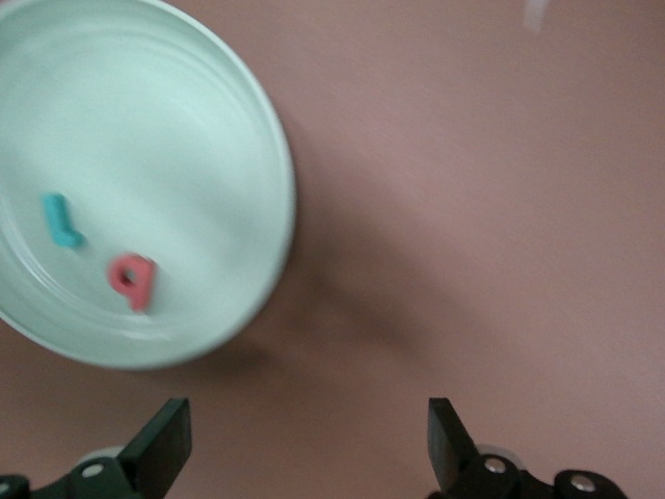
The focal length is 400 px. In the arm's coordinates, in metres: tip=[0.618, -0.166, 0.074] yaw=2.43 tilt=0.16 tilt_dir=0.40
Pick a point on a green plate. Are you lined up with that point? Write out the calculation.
Green plate: at (274, 155)
Spot straight below the gripper: (327, 326)
Offset right in the picture ~ -0.024 m
Offset up in the picture ~ 0.101 m
Picture right, in the arm's axes = (cos(yaw), sin(yaw)) = (cos(2.43), sin(2.43)) = (-0.757, 0.653)
Picture up, in the arm's axes = (-sin(yaw), cos(yaw)) = (-0.653, -0.757)
Move = offset right * picture right + offset up * picture up = -0.024 * (-0.757, 0.653) + 0.101 * (-0.653, -0.757) = (-0.048, -0.092) m
New position = tip + move = (0.618, -0.166) + (-0.048, -0.092) = (0.570, -0.258) m
Length of the move = sqrt((-0.048)**2 + (-0.092)**2) = 0.104 m
Lined up (within 0.02 m)? 0.104 >= 0.02, so no
